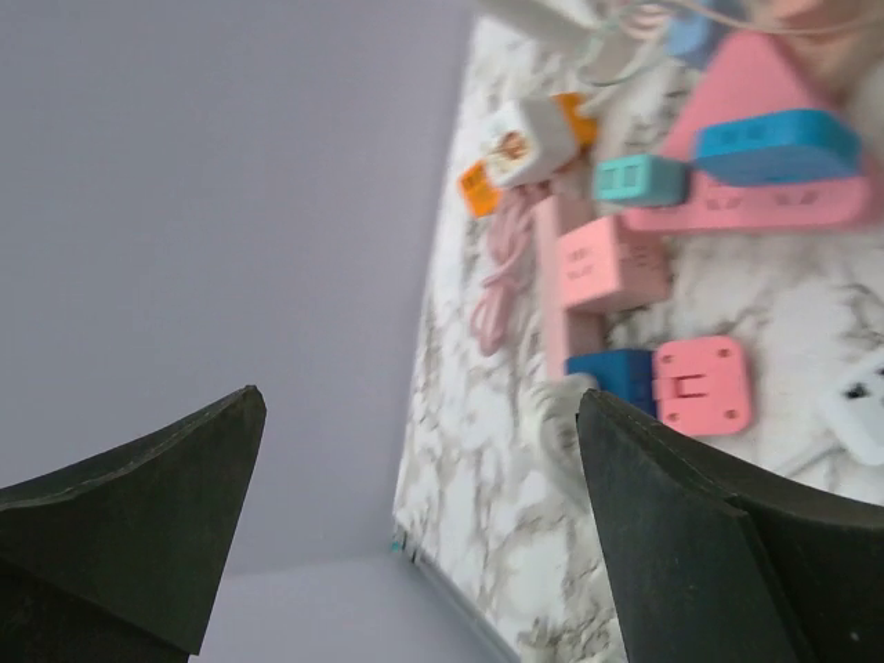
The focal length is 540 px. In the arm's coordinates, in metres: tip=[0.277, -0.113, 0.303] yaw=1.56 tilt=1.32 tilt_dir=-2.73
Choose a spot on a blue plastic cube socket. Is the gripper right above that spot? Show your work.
Blue plastic cube socket: at (796, 145)
Going straight down, the gripper lands at: (846, 423)
Error right in the image ~ 0.030 m (as if seen from straight overhead; perspective puts the point's pixel left of the landing spot)
Error up in the image ~ 0.119 m
Image right, in the arm's axes = (cos(yaw), sin(yaw)) = (cos(1.56), sin(1.56)) = (0.011, 1.000)
Image up, in the arm's axes = (-sin(yaw), cos(yaw)) = (-1.000, 0.011)
Move = error right * image right + error up * image up = 0.030 * (0.011, 1.000) + 0.119 * (-1.000, 0.011) = (-0.119, 0.031) m
Goal = tip + move = (0.277, -0.113) + (-0.119, 0.031) = (0.158, -0.082) m
Distance to move = sqrt((-0.119)**2 + 0.031**2) = 0.123 m
Lined up (within 0.02 m)? 0.123 >= 0.02, so no
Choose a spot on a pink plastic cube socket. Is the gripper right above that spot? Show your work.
Pink plastic cube socket: at (700, 376)
Going straight down, the gripper lands at: (846, 423)
Error right in the image ~ -0.083 m
Error up in the image ~ 0.035 m
Image right, in the arm's axes = (cos(yaw), sin(yaw)) = (cos(1.56), sin(1.56)) = (0.011, 1.000)
Image up, in the arm's axes = (-sin(yaw), cos(yaw)) = (-1.000, 0.011)
Move = error right * image right + error up * image up = -0.083 * (0.011, 1.000) + 0.035 * (-1.000, 0.011) = (-0.036, -0.083) m
Goal = tip + move = (0.277, -0.113) + (-0.036, -0.083) = (0.241, -0.196) m
Distance to move = sqrt((-0.036)**2 + (-0.083)**2) = 0.090 m
Lined up (within 0.02 m)? 0.090 >= 0.02, so no
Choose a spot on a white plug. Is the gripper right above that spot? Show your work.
White plug: at (529, 138)
Going straight down, the gripper lands at: (846, 423)
Error right in the image ~ -0.165 m
Error up in the image ~ 0.231 m
Image right, in the arm's axes = (cos(yaw), sin(yaw)) = (cos(1.56), sin(1.56)) = (0.011, 1.000)
Image up, in the arm's axes = (-sin(yaw), cos(yaw)) = (-1.000, 0.011)
Move = error right * image right + error up * image up = -0.165 * (0.011, 1.000) + 0.231 * (-1.000, 0.011) = (-0.233, -0.162) m
Goal = tip + move = (0.277, -0.113) + (-0.233, -0.162) = (0.044, -0.275) m
Distance to move = sqrt((-0.233)**2 + (-0.162)**2) = 0.284 m
Lined up (within 0.02 m)? 0.284 >= 0.02, so no
